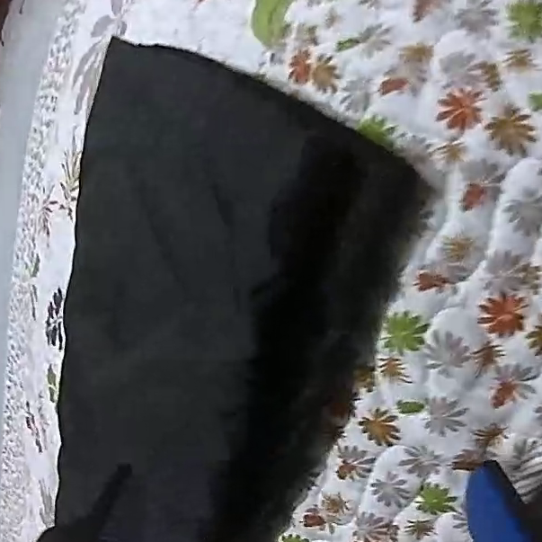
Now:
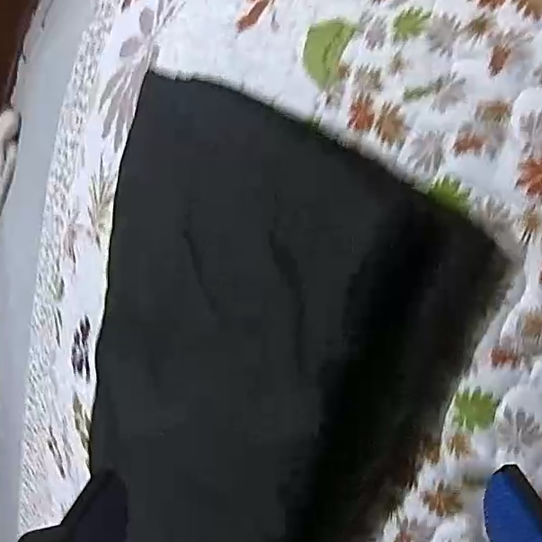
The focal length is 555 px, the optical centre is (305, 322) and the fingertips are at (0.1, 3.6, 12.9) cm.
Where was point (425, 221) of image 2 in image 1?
[345, 151]
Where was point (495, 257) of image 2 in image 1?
[418, 186]
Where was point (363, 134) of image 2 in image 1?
[302, 84]
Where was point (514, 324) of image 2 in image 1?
[438, 248]
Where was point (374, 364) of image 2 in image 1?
[306, 292]
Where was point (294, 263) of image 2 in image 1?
[233, 202]
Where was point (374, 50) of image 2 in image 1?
[312, 8]
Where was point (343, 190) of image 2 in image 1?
[277, 130]
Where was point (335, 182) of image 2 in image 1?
[270, 124]
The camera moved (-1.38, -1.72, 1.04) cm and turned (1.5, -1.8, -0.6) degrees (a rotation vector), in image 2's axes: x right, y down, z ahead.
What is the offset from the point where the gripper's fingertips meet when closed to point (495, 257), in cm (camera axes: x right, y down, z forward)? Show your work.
Match in image 1: (418, 186)
Lens distortion: too large to triangulate
Depth ≈ 14.7 cm
Right of the camera ≈ 5.3 cm
Down from the camera ≈ -1.8 cm
Offset = (right, down, depth) − fingertips = (5.3, -1.8, 14.7) − (0.1, 3.6, 12.9) = (5.2, -5.4, 1.8) cm
Between the fingers? no
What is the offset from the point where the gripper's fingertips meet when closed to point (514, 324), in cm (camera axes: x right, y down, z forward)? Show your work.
Match in image 1: (438, 248)
Lens distortion: small
With the camera's turn undone = (438, 248) rotated by (-1.5, 1.8, 0.6) degrees = (457, 264)
Disparity in y = 264 − 324 = -60 px
Pixels from centre = 264 − 322 = -58 px
Depth = (focal length × move down − pixels from centre × move ahead) / disparity = (555 × (-1.72) − (-58) × 1.04) / (-60) = (-954.6 − (-60.32)) / (-60) = -894.28 / (-60) = 14.9 cm
Right of the camera ≈ 5.9 cm
Down from the camera ≈ 0.1 cm
Offset = (right, down, depth) − fingertips = (5.9, 0.1, 14.9) − (0.1, 3.6, 12.9) = (5.8, -3.5, 2.0) cm
Between the fingers? no
